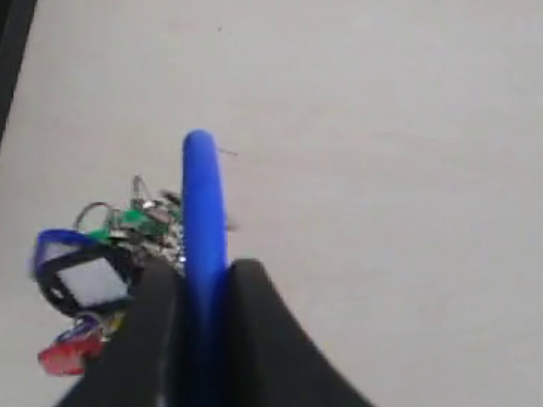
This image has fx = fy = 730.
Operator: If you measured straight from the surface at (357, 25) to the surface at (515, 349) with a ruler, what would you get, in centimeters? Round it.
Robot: Approx. 16cm
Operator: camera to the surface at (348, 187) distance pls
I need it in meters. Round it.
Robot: Approx. 0.33m
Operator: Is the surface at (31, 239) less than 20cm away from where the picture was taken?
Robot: No
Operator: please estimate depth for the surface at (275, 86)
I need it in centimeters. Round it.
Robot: Approx. 35cm
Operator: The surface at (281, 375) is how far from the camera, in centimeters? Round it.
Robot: Approx. 9cm
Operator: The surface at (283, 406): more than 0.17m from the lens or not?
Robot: No
